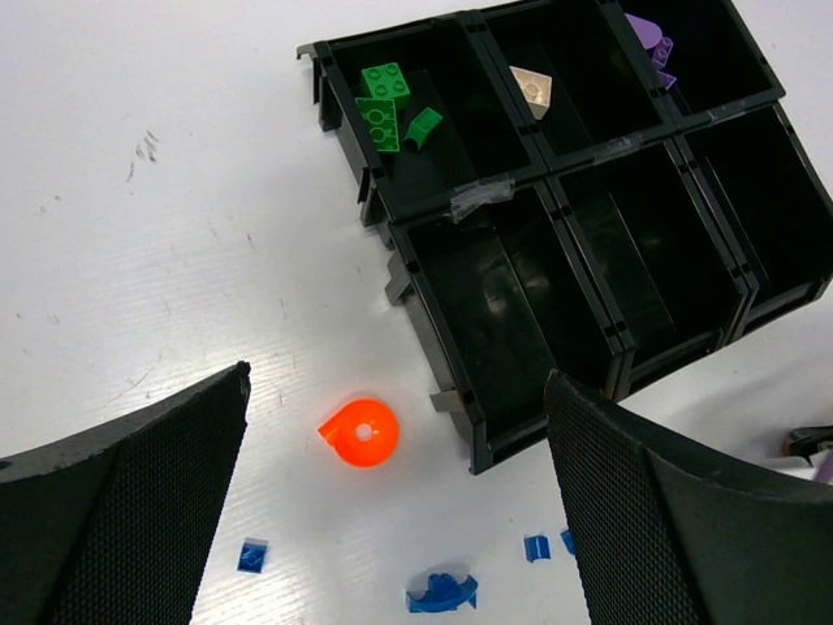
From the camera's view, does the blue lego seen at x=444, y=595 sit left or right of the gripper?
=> right
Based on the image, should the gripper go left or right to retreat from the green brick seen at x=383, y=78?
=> right
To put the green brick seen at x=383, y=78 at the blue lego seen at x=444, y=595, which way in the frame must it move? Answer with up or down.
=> down
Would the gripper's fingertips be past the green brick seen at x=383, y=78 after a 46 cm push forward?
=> Yep
